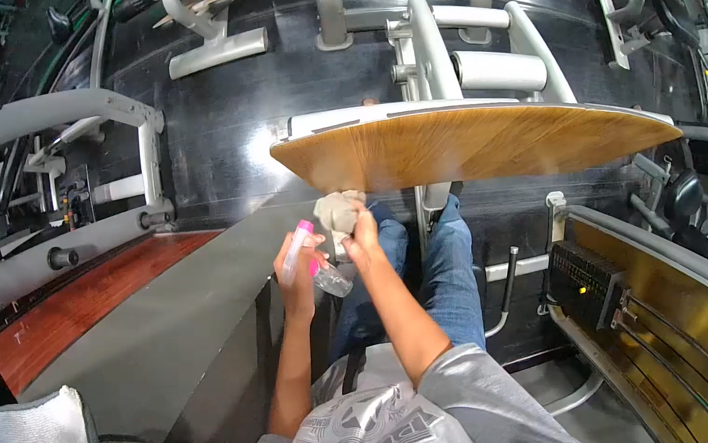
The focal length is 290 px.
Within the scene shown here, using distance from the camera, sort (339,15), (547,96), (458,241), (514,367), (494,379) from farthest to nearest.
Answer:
(514,367), (339,15), (458,241), (547,96), (494,379)

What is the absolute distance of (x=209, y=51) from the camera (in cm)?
95.6

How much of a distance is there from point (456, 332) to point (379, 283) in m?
0.19

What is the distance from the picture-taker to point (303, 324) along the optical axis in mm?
368

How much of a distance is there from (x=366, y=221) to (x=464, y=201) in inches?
31.77

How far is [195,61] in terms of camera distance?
38.17 inches

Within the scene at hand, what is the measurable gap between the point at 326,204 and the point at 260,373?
0.996 feet

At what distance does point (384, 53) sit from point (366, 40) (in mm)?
93

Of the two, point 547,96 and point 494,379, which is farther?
point 547,96

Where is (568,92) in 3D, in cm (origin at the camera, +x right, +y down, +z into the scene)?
(30.5, -18.8, 29.5)

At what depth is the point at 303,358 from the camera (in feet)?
1.21

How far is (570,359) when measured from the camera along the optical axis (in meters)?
0.99

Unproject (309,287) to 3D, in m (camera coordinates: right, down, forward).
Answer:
(-0.060, 0.086, 0.369)

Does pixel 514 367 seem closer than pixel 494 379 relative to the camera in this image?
No

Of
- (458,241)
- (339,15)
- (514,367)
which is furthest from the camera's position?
(514,367)

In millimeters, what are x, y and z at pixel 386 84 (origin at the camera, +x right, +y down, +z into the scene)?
(128, -570, 1093)

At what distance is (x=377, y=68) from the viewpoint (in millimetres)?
1068

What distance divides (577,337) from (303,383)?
1313 mm

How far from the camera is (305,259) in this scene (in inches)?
14.23

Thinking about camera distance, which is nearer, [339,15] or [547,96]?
[547,96]

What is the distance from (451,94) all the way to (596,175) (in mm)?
1315

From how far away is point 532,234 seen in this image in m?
1.17

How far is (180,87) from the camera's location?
104.9 centimetres
